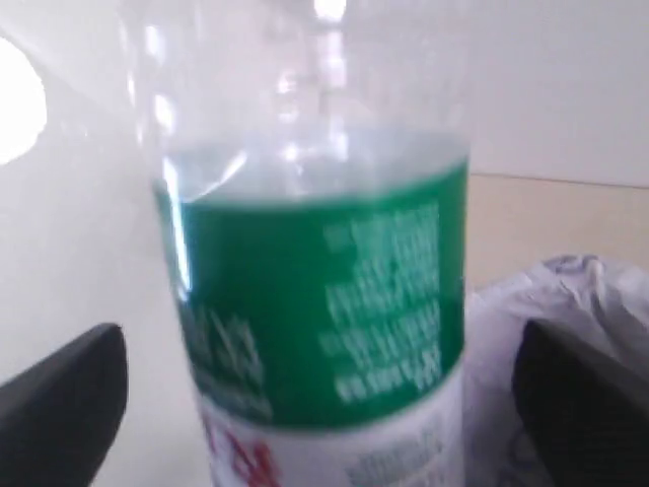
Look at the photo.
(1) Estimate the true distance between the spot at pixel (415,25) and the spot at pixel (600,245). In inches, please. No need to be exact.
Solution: 13 in
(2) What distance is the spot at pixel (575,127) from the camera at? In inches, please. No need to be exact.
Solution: 22 in
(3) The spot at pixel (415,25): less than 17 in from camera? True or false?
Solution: false
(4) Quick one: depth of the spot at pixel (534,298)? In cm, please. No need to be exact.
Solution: 34 cm
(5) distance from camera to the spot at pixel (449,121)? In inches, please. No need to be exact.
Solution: 26 in
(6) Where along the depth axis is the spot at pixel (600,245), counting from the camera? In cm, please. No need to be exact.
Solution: 59 cm
